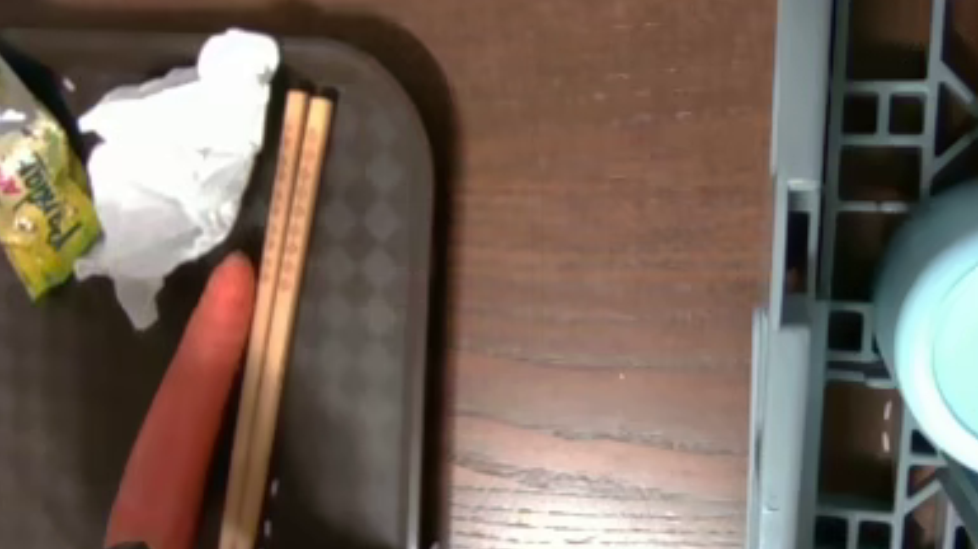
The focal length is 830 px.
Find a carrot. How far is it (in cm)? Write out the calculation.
Location: (166, 471)
Opposite edges: (153, 400), (219, 422)
Size in the image = √((219 − 153)² + (422 − 400)²) = 70 px
True size ≈ 2.6 cm
Depth = focal length × true size ÷ size in the image = 830 × 2.6 ÷ 70 = 30.8 cm
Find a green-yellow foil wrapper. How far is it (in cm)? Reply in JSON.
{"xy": [8, 163], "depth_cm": 32.5}
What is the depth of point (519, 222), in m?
0.293
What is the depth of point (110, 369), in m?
0.337
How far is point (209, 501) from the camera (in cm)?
33.1
